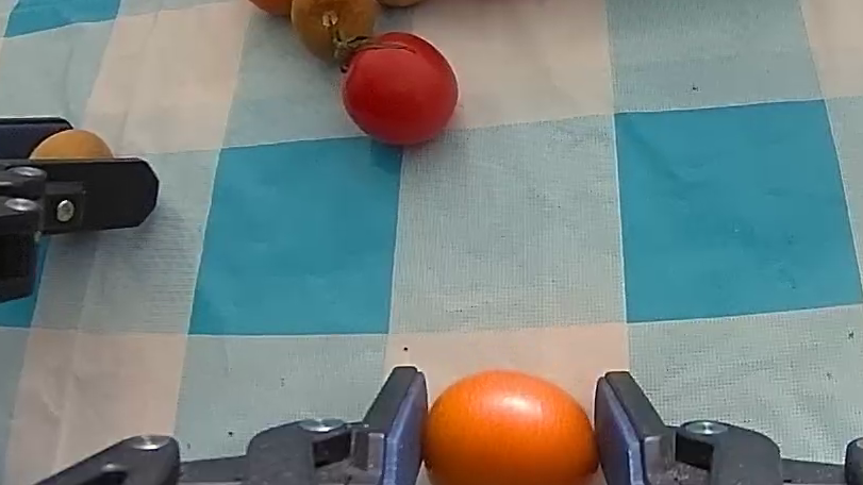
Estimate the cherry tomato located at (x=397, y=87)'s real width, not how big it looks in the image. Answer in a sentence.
To fit around the cherry tomato located at (x=397, y=87), the fingers should spread 0.030 m.
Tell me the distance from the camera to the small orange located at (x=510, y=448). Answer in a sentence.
The small orange located at (x=510, y=448) sits 0.124 m from the camera.
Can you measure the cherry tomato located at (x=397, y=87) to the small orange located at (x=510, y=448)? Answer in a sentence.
The real-world distance between the cherry tomato located at (x=397, y=87) and the small orange located at (x=510, y=448) is approximately 0.101 m.
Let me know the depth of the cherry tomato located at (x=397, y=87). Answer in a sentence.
The cherry tomato located at (x=397, y=87) is at a depth of 0.193 m.
